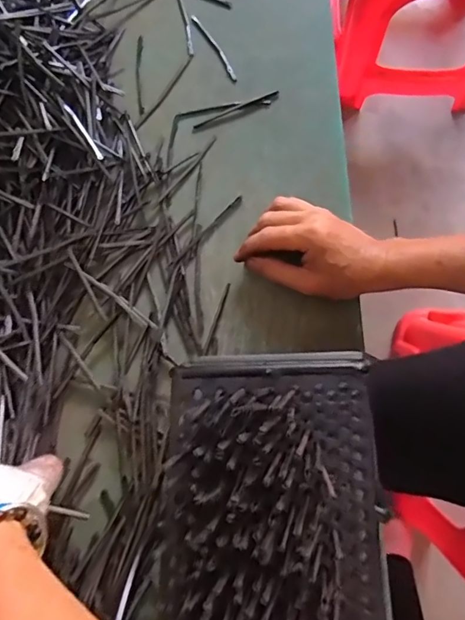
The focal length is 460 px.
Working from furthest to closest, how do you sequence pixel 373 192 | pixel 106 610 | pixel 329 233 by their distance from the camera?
pixel 373 192, pixel 106 610, pixel 329 233

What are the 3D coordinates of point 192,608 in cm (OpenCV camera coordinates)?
(-1.5, 15.6, 33.3)

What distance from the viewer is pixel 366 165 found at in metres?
1.046

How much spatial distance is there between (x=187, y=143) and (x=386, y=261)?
0.235m

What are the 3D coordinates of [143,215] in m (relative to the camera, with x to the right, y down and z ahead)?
(-0.084, -0.097, 0.467)

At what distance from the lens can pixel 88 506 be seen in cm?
46.5

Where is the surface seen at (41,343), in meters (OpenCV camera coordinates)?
(-0.158, 0.017, 0.462)

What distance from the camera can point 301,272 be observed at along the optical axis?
0.400 meters

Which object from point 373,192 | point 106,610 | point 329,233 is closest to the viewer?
point 329,233

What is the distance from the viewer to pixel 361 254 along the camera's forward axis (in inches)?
15.25

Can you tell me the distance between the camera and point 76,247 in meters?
0.467

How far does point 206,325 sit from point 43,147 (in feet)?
0.766

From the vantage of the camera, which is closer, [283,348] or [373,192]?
[283,348]

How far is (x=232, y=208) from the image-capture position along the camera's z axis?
0.451 m

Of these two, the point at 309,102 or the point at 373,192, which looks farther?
the point at 373,192

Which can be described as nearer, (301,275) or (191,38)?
(301,275)

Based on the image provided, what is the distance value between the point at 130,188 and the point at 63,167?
6.9 centimetres

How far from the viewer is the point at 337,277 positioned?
38.6 centimetres

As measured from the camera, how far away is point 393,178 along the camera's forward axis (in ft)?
3.408

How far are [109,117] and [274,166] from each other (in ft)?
0.588

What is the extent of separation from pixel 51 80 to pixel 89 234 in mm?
160

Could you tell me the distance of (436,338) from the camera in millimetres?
833

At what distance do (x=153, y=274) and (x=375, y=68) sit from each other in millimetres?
741
